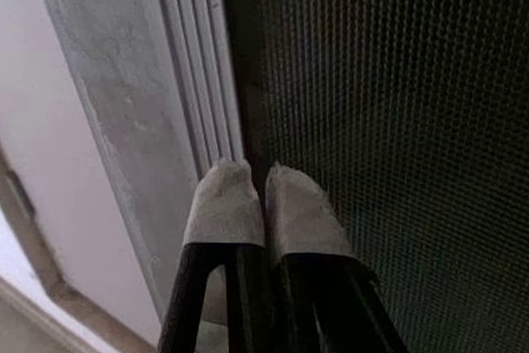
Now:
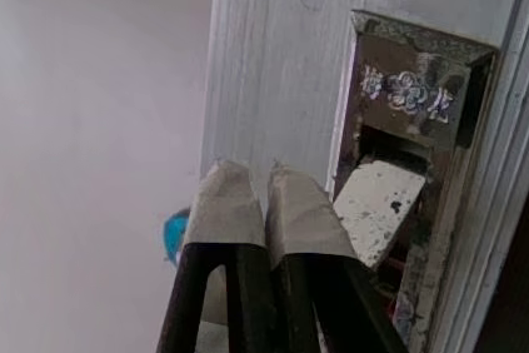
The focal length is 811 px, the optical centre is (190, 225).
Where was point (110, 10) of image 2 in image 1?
out of view
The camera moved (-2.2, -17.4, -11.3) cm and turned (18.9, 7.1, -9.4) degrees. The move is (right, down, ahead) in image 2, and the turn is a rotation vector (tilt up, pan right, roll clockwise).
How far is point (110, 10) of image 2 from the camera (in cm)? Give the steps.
Match in image 1: out of view, so can't triangulate
Depth: about 50.1 cm
